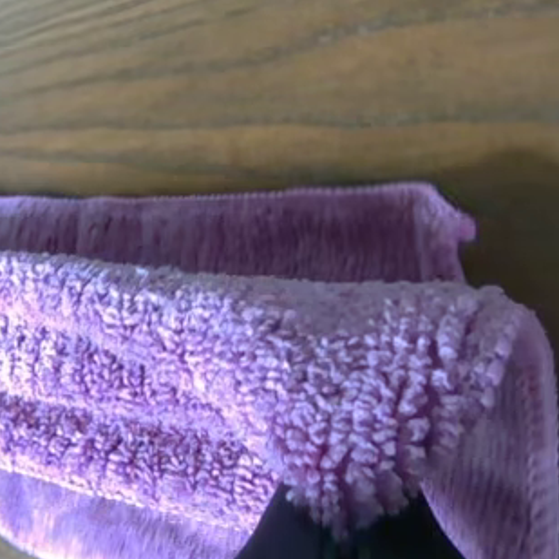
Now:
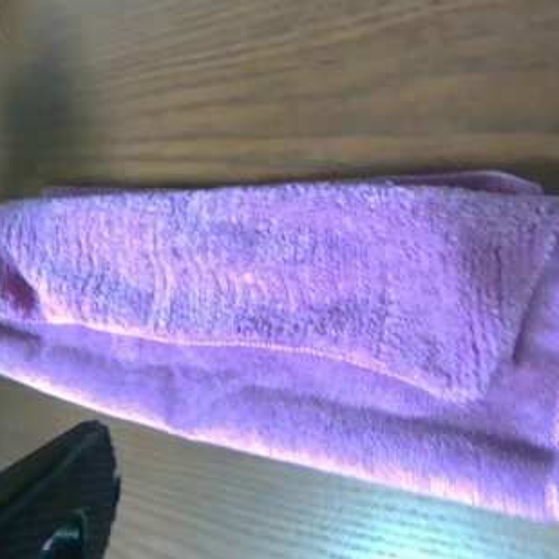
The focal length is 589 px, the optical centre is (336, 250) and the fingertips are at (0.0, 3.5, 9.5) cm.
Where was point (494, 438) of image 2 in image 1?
out of view
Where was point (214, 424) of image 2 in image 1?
[59, 553]
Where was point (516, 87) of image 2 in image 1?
[510, 44]
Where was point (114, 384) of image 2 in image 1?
out of view
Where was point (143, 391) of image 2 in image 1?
out of view
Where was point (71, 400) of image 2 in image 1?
out of view
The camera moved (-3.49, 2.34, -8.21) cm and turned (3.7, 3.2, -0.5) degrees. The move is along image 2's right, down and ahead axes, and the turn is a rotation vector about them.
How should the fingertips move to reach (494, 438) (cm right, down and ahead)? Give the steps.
Match in image 1: out of view, so can't triangulate
Depth ≈ 18.8 cm
Right of the camera = (x − centre x) × depth / focal length = (494 − 336) × 18.8 / 589 = 5.0 cm
Down from the camera = (y − centre y) × depth / focal length = (438 − 250) × 18.8 / 589 = 6.0 cm
From the fingertips = (right, down, depth) − fingertips = (5.0, 6.0, 18.8) − (0.0, 3.5, 9.5) = (5.0, 2.5, 9.3) cm
Between the fingers? no
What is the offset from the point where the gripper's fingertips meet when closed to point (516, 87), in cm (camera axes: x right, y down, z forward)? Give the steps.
Match in image 1: (510, 44)
Lens distortion: small
Without the rotation = (510, 44) rotated by (-3.7, -3.2, 0.5) degrees = (473, 90)
Shift in x = 473 − 516 = -43 px
Pixels from centre = 473 − 336 = 137 px
Depth = (focal length × move right − pixels from centre × move ahead) / shift = (589 × (-3.49) − 137 × (-8.21)) / (-43) = (-2055.61 − (-1124.77)) / (-43) = -930.84 / (-43) = 21.6 cm
Right of the camera = (x − centre x) × depth / focal length = (516 − 336) × 21.6 / 589 = 6.6 cm
Down from the camera = (y − centre y) × depth / focal length = (87 − 250) × 21.6 / 589 = -6.0 cm
From the fingertips = (right, down, depth) − fingertips = (6.6, -6.0, 21.6) − (0.0, 3.5, 9.5) = (6.6, -9.5, 12.1) cm
Between the fingers? no
